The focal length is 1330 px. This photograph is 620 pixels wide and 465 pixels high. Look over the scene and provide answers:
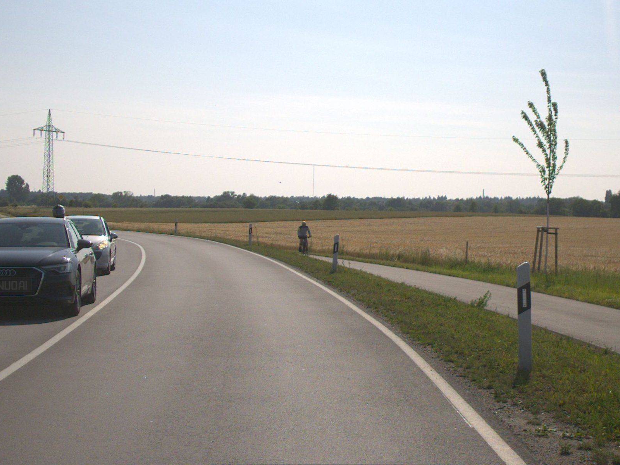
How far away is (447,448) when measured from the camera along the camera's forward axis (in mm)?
8608

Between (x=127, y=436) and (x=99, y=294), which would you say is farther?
(x=99, y=294)

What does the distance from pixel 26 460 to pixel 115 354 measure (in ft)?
19.6

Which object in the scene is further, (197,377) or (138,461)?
(197,377)

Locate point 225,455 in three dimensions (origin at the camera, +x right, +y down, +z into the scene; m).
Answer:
(-0.53, 1.39, 8.30)

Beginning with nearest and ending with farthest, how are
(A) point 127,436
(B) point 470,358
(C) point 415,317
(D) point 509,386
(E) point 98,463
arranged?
(E) point 98,463 < (A) point 127,436 < (D) point 509,386 < (B) point 470,358 < (C) point 415,317

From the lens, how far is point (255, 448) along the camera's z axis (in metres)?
8.45

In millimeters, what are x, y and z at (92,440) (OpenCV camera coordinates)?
(-1437, 1370, 8792)

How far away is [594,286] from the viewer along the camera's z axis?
110ft

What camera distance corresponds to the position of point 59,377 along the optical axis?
1217 centimetres

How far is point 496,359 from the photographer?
13.3 m

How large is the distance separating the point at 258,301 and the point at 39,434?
1350 centimetres

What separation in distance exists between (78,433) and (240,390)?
94.1 inches

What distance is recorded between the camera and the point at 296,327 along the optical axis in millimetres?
17596

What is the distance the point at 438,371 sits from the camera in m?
12.7

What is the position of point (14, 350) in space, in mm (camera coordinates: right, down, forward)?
(-3201, 1275, 14415)

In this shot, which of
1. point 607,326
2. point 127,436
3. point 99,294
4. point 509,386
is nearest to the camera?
point 127,436

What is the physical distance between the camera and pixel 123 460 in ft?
26.6

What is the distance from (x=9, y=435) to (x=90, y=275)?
10.9 m

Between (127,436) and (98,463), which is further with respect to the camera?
(127,436)

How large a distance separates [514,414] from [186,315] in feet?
31.8

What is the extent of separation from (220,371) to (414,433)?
369cm

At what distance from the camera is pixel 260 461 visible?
8137mm
